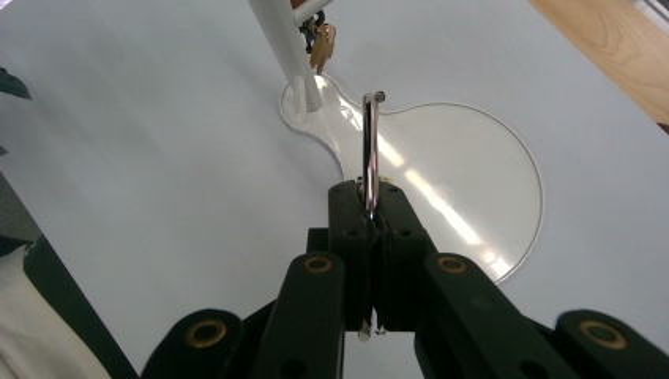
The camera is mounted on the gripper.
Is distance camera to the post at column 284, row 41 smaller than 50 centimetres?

Yep

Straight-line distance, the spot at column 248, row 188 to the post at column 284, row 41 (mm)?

160 millimetres

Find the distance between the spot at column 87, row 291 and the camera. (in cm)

33.2 centimetres

